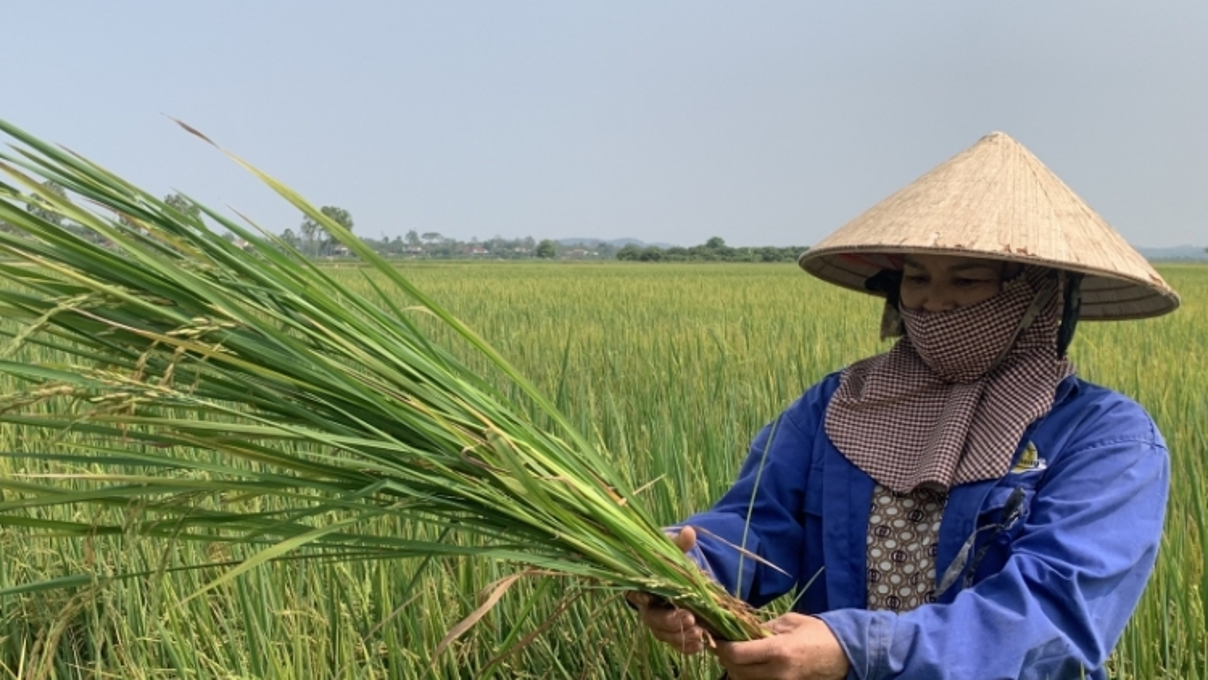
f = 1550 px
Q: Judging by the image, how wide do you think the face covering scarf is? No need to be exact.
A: Approximately 1 ft.
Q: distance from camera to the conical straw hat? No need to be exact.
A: Roughly 6 ft from the viewpoint.
